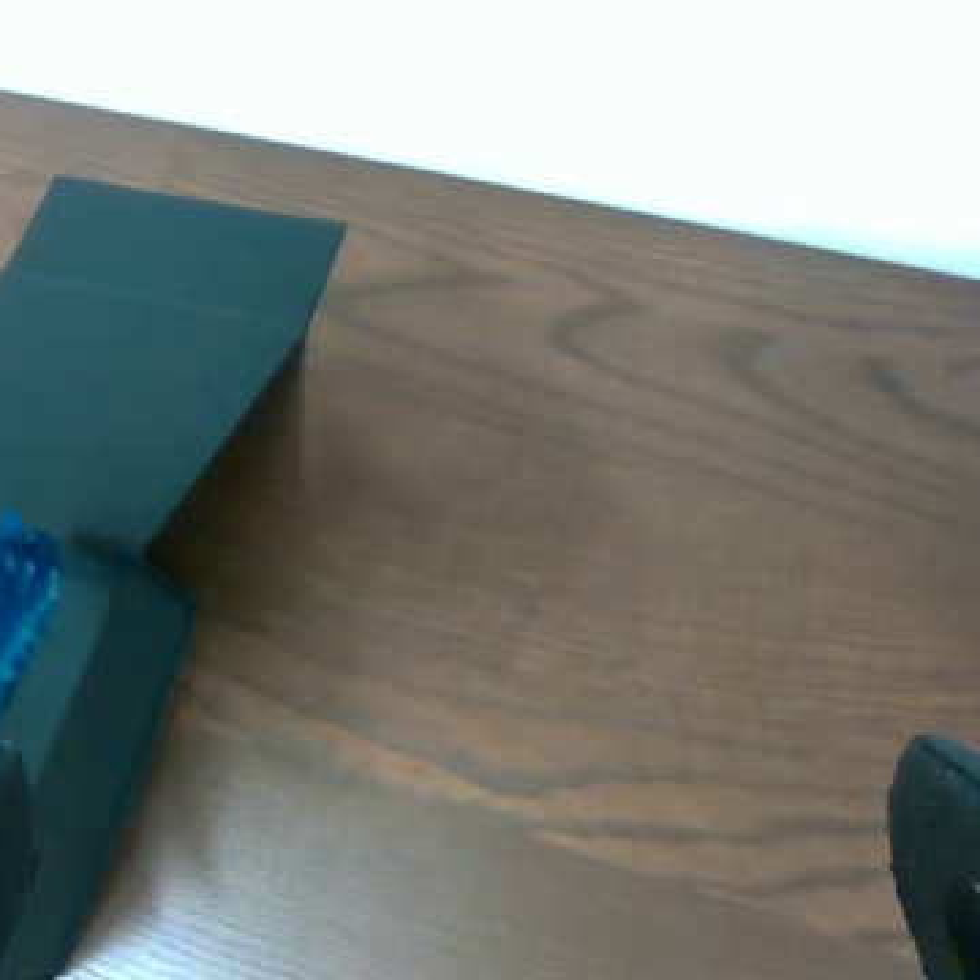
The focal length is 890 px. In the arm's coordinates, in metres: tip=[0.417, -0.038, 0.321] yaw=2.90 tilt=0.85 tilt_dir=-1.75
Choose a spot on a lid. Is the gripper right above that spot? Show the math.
Lid: at (55, 409)
Where the gripper would land: (508, 863)
Error right in the picture ≈ -0.229 m
Error up in the picture ≈ 0.216 m
Picture right, in the arm's axes = (cos(yaw), sin(yaw)) = (cos(2.90), sin(2.90)) = (-0.971, 0.239)
Picture up, in the arm's axes = (-sin(yaw), cos(yaw)) = (-0.239, -0.971)
Move = error right * picture right + error up * picture up = -0.229 * (-0.971, 0.239) + 0.216 * (-0.239, -0.971) = (0.171, -0.264) m
New position = tip + move = (0.417, -0.038) + (0.171, -0.264) = (0.588, -0.302) m
Distance to move = sqrt(0.171^2 + (-0.264)^2) = 0.315 m
Lined up (within 0.02 m)? 0.315 >= 0.02, so no
